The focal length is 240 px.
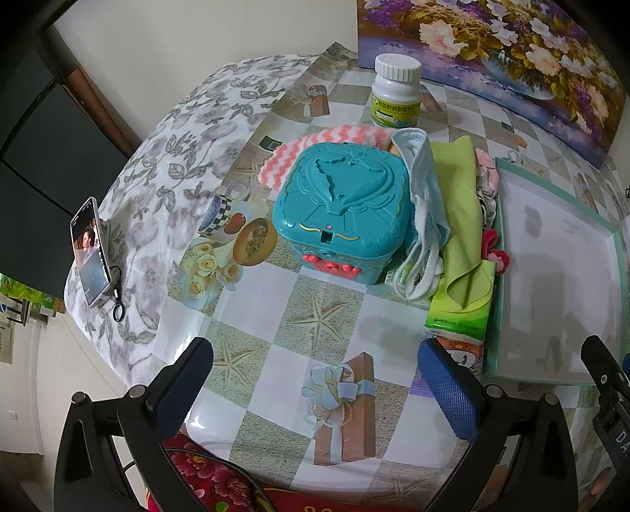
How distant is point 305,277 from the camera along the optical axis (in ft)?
0.701

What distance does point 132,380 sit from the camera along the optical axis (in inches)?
7.97

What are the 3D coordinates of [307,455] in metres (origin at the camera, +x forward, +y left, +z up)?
(0.158, 0.005, -0.153)

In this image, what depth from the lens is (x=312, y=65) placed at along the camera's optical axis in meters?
0.308

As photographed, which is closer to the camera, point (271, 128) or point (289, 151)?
point (289, 151)

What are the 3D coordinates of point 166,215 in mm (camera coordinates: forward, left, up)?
(269, 193, 72)

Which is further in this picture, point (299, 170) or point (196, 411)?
point (196, 411)

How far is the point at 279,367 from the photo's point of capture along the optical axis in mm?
191

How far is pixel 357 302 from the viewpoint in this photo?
20.0cm

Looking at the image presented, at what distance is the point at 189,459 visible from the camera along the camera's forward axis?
152 millimetres

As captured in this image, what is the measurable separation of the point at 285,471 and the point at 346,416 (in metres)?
0.076

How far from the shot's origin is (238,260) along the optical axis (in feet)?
0.724

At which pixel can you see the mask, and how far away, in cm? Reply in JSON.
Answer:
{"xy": [423, 205], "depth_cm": 11.8}

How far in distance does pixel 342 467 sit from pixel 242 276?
0.631 ft

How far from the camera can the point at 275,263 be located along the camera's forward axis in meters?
0.219

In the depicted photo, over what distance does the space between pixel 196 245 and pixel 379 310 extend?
18.7 centimetres

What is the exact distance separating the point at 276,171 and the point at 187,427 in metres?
0.278

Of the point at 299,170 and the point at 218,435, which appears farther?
the point at 218,435
